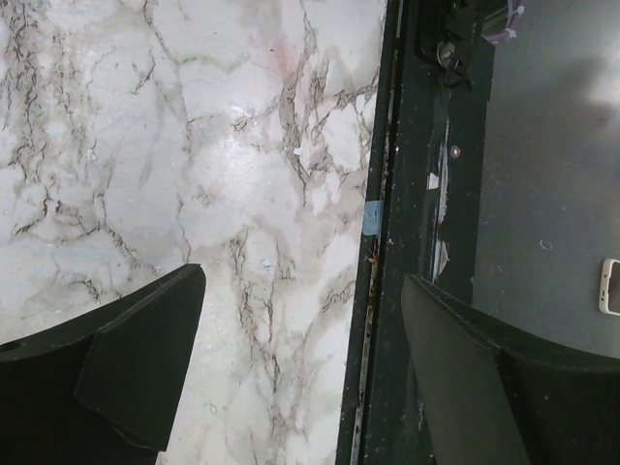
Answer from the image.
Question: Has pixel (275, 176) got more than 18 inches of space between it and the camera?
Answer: No

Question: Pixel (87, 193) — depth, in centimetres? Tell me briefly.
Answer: The range from the camera to pixel (87, 193) is 23.7 centimetres.

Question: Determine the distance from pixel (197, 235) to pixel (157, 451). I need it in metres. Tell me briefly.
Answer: The vector from pixel (197, 235) to pixel (157, 451) has a length of 0.177 metres.

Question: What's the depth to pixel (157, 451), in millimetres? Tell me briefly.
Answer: In camera coordinates, pixel (157, 451) has a depth of 109 millimetres.

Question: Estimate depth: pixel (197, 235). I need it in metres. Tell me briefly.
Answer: From the viewpoint of this photo, pixel (197, 235) is 0.270 metres away.

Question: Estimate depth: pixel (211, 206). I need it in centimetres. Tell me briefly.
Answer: Along the camera's viewing axis, pixel (211, 206) is 27.5 centimetres out.

